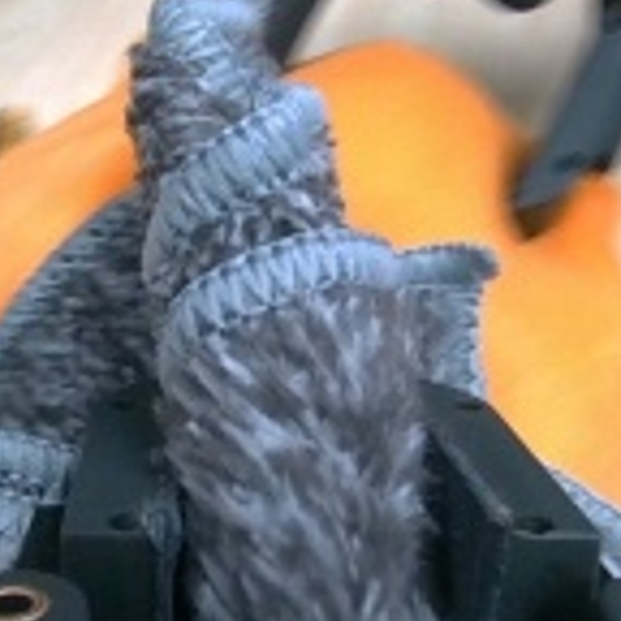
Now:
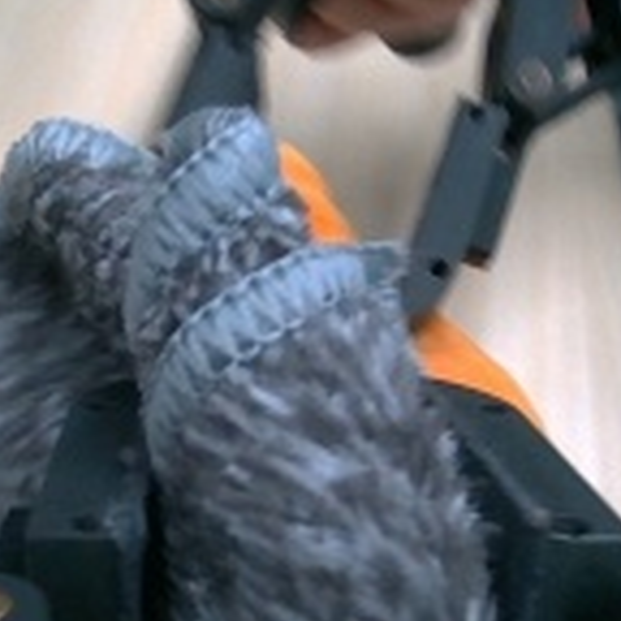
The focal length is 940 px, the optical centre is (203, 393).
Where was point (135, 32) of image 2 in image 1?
out of view
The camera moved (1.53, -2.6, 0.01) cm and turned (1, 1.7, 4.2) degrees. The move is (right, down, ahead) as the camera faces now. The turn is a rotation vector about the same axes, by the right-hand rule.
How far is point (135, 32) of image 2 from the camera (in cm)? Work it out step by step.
In image 1: out of view, so can't triangulate
Depth ≈ 36.4 cm
